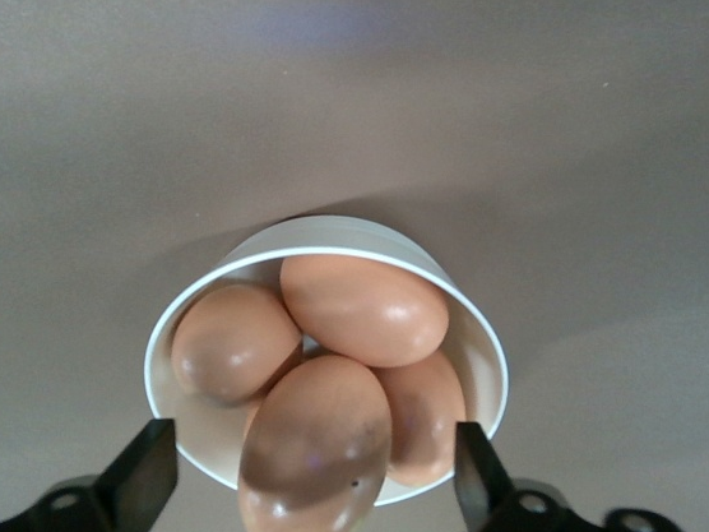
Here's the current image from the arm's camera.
> Tell me how far it is between the spot at pixel (626,327) and the egg seen at (316,457).
Estimated: 0.15 metres.
> From the camera, how far is the bowl seen at (193,445)?
Estimated at 0.18 metres.
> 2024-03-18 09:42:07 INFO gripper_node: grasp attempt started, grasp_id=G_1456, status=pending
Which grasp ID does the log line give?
G_1456
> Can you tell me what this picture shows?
A white bowl holding several brown eggs sits on a plain greyish surface, with two black gripper fingers reaching in from the bottom of the view.
> Tell me the distance from the camera to the egg seen at (316,457).
About 0.14 metres.
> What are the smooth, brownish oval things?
Brown eggs
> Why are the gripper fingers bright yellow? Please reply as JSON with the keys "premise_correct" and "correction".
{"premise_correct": false, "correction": "The gripper fingers are black, not bright yellow."}
